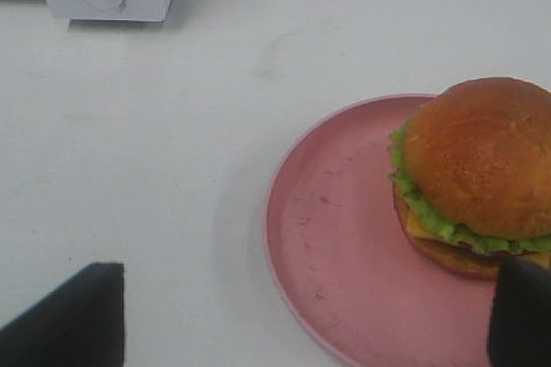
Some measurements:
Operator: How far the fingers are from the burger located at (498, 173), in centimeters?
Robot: Around 22.5 centimeters
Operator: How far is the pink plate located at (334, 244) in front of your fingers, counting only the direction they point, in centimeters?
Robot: Around 24.5 centimeters
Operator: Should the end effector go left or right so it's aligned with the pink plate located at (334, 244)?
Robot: Right
